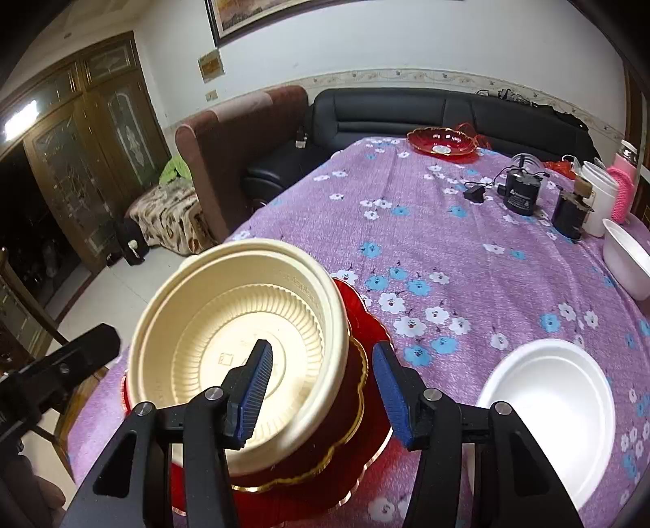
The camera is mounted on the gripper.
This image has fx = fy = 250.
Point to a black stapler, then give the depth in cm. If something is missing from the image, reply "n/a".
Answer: n/a
